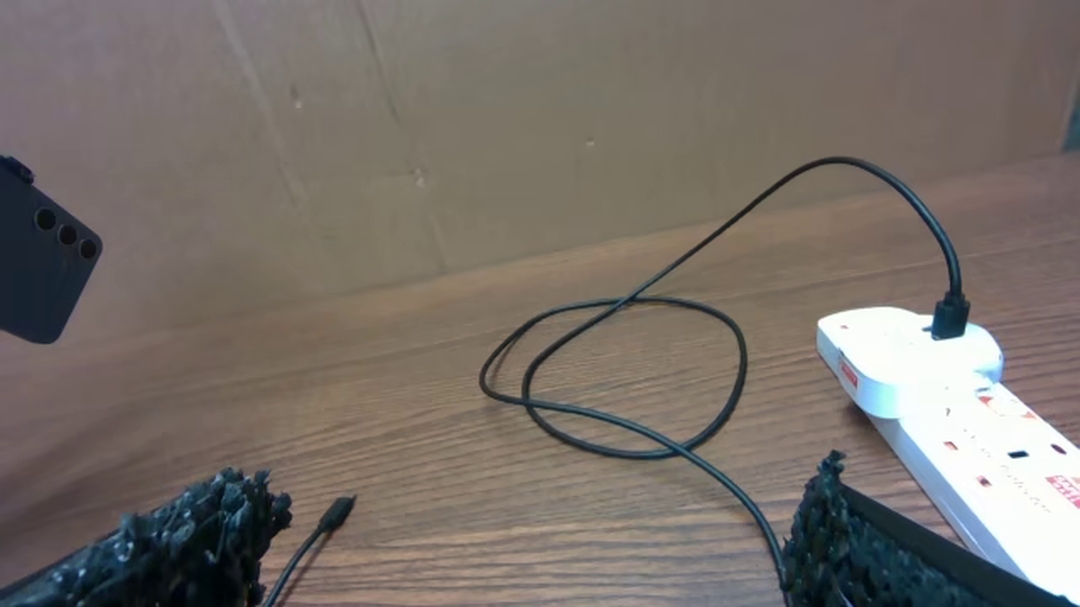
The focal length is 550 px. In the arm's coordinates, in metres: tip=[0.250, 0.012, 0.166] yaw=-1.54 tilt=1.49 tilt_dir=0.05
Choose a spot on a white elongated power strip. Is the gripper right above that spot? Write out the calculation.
White elongated power strip: pixel (991, 462)
Going straight down, the gripper lands: below the picture
Offset right in the picture ≈ 0.179 m
Offset up in the picture ≈ 0.117 m
Picture right, in the arm's axes = (cos(yaw), sin(yaw)) = (cos(-1.54), sin(-1.54)) = (0.031, -1.000)
Picture up, in the arm's axes = (-sin(yaw), cos(yaw)) = (1.000, 0.031)
Move = offset right * picture right + offset up * picture up = 0.179 * (0.031, -1.000) + 0.117 * (1.000, 0.031) = (0.123, -0.175) m
Target = tip + move = (0.250, 0.012) + (0.123, -0.175) = (0.373, -0.163) m
Distance to move = sqrt(0.123^2 + (-0.175)^2) = 0.214 m
Lined up (within 0.02 m)? 0.214 >= 0.02, so no
